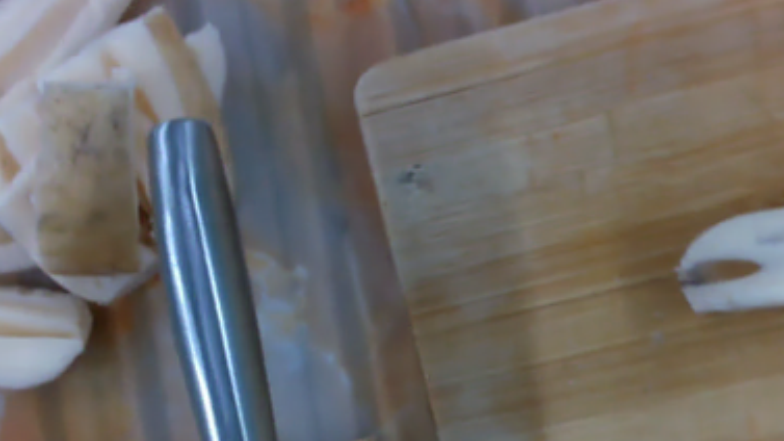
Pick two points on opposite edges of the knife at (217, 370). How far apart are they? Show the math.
Physical span ≈ 2.0 cm
Endpoints: (188, 376), (262, 362)
Span in pixels = √((262 − 188)² + (376 − 362)²) = 75 px
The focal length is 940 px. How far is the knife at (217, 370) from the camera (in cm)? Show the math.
Depth = focal length × physical span / span in pixels = 940 × 2.0 / 75 = 25.1 cm
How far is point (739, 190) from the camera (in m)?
0.318
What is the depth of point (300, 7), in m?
0.349
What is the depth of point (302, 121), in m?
0.350
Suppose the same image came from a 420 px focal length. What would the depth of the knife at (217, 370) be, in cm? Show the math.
Depth = focal length × physical span / span in pixels = 420 × 2.0 / 75 = 11.2 cm
